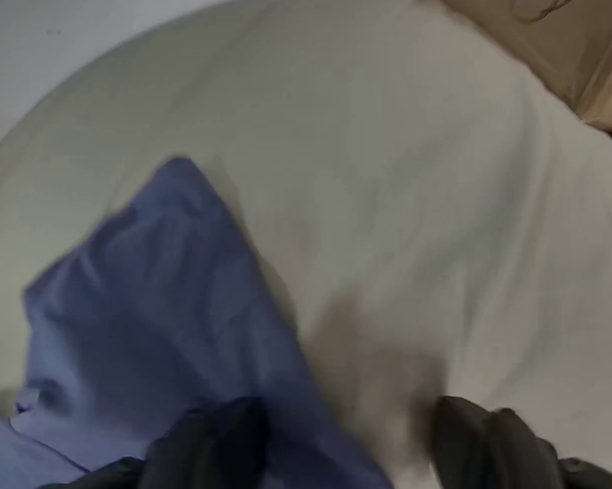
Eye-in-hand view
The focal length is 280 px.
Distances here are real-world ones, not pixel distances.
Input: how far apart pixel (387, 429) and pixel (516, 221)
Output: 123 mm
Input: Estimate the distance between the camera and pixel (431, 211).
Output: 132 mm
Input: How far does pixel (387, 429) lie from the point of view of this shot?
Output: 88 mm
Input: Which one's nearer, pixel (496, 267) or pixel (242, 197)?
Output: pixel (496, 267)
